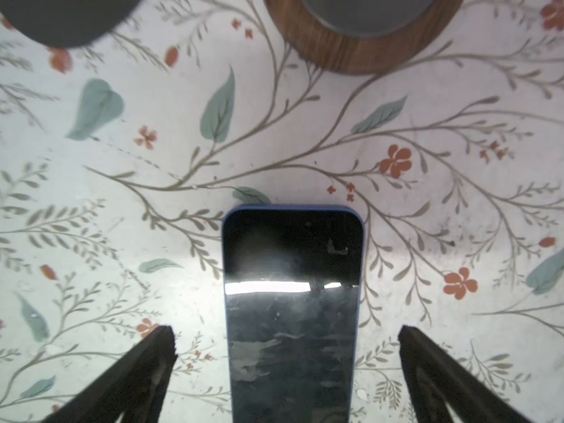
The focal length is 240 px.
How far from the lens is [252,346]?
0.440 ft

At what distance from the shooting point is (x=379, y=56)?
105 mm

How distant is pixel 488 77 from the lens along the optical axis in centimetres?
10.9

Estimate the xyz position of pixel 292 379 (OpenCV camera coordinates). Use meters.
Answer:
(0.006, 0.092, 0.140)

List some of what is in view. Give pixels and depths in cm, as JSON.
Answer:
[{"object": "matte floral table", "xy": [61, 219], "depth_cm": 12.9}, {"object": "phone", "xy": [292, 311], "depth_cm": 12.9}]

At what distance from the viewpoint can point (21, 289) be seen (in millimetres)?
139

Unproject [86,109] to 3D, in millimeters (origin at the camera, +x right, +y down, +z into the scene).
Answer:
(-96, -47, 117)

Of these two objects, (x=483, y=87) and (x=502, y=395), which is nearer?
(x=483, y=87)

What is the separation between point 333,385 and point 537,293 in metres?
0.127

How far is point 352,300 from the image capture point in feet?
0.411

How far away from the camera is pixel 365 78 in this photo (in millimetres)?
111

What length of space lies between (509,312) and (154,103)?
0.222 meters

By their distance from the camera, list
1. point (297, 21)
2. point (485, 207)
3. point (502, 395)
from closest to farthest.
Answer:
1. point (297, 21)
2. point (485, 207)
3. point (502, 395)

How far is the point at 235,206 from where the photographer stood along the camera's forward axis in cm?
12.5

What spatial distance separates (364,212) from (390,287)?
4.4cm

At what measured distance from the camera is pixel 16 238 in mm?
132

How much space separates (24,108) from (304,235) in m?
0.150

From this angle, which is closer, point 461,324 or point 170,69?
point 170,69
